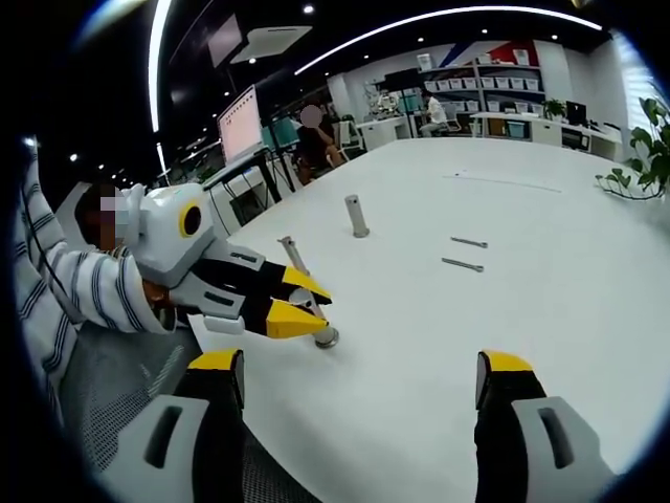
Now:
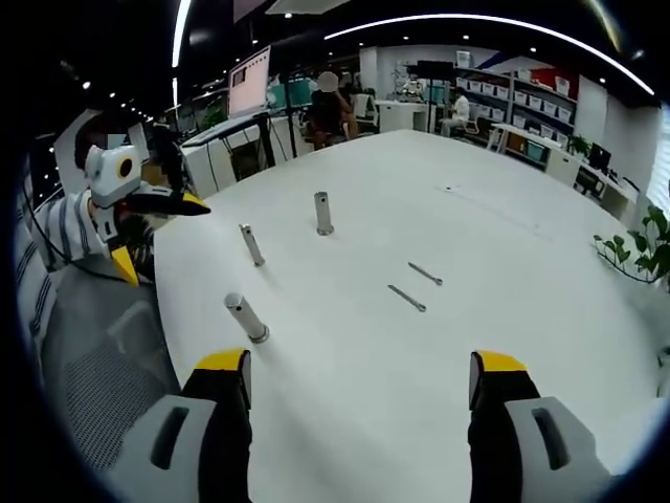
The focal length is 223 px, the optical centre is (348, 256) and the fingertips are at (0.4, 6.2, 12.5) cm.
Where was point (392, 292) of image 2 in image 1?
[447, 264]
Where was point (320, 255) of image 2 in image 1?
[364, 254]
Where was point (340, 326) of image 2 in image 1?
[410, 306]
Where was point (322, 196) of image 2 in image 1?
[354, 198]
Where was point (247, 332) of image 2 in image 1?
[315, 339]
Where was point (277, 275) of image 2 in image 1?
[329, 280]
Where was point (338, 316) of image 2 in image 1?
[405, 298]
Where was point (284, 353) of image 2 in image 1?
[360, 349]
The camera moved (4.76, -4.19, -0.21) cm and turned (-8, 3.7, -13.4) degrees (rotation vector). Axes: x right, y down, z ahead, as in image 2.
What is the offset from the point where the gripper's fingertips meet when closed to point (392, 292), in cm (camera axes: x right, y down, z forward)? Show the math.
In image 1: (447, 264)
Lens distortion: small
Corrected for the turn = (447, 264) rotated by (8, -3.7, 13.4) degrees = (429, 254)
Disparity in y = 254 − 292 = -38 px
Pixels from centre = 254 − 256 = -2 px
Depth = (focal length × move down − pixels from centre × move ahead) ÷ disparity = (223 × (-4.19) − (-2) × (-0.21)) ÷ (-38) = (-934.37 − 0.42) ÷ (-38) = -934.79 ÷ (-38) = 24.6 cm
Right of the camera ≈ 5.0 cm
Down from the camera ≈ 4.1 cm
Offset = (right, down, depth) − fingertips = (5.0, 4.1, 24.6) − (0.4, 6.2, 12.5) = (4.6, -2.1, 12.1) cm
Is that point where the fingertips would close? no
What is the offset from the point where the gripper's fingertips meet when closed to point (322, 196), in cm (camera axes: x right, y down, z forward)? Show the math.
In image 1: (354, 198)
Lens distortion: small
Corrected for the turn = (354, 198) rotated by (8, -3.7, 13.4) degrees = (357, 165)
Disparity in x = 357 − 322 = 35 px
Pixels from centre = 357 − 348 = 9 px
Depth = (focal length × move right − pixels from centre × move ahead) ÷ disparity = (223 × 4.76 − 9 × (-0.21)) ÷ 35 = (1061.48 − (-1.89)) ÷ 35 = 1063.37 ÷ 35 = 30.4 cm
Right of the camera ≈ -3.6 cm
Down from the camera ≈ -8.5 cm
Offset = (right, down, depth) − fingertips = (-3.6, -8.5, 30.4) − (0.4, 6.2, 12.5) = (-4.0, -14.7, 17.9) cm
Is that point where the fingertips would close? no
